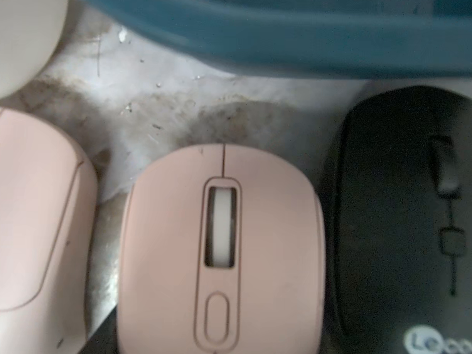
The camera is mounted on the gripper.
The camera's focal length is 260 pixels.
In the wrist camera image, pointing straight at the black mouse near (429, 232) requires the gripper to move up.
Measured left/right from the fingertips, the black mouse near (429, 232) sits 0.057 metres right.
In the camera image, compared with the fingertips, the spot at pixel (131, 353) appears lower.
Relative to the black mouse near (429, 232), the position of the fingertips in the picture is lower.
